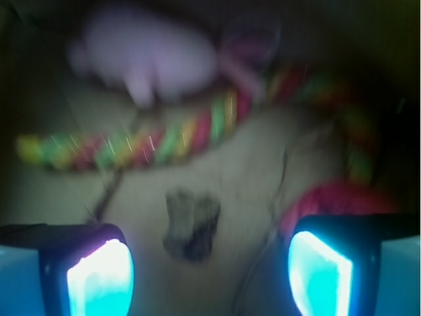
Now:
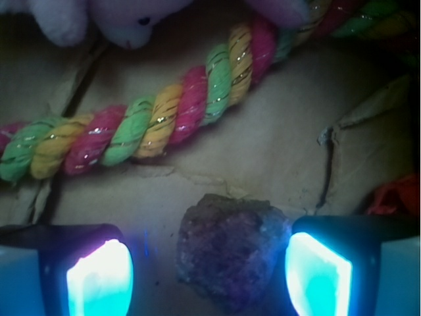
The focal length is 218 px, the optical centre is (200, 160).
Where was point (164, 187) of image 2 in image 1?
[185, 179]
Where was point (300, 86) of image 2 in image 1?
[268, 125]
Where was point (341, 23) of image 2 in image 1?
[290, 93]
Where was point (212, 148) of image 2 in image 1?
[214, 158]
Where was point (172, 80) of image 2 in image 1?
[193, 119]
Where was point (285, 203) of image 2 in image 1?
[255, 193]
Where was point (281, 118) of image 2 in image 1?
[256, 143]
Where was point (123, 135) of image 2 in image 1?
[168, 151]
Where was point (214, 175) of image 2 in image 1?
[214, 174]
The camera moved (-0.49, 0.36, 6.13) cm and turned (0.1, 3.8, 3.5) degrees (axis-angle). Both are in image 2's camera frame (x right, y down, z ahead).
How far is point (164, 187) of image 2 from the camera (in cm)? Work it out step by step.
Match in image 1: (185, 179)
Lens distortion: small
Without the rotation = (185, 179) rotated by (-0.1, -3.8, -3.5) degrees = (172, 181)
Parallax in x = 172 - 164 = 8 px, too small to triangulate
Depth ≈ 8.2 cm
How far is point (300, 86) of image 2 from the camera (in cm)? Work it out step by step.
Match in image 1: (268, 125)
Lens distortion: small
Without the rotation = (268, 125) rotated by (-0.1, -3.8, -3.5) degrees = (250, 122)
Parallax in x = 250 - 300 = -50 px
Pixels from centre = 250 - 200 = 50 px
Depth = (focal length × move right - pixels from centre × move ahead) / parallax = (218 × (-0.49) - 50 × 6.13) / (-50) = (-106.82 - 306.5) / (-50) = -413.32 / (-50) = 8.3 cm
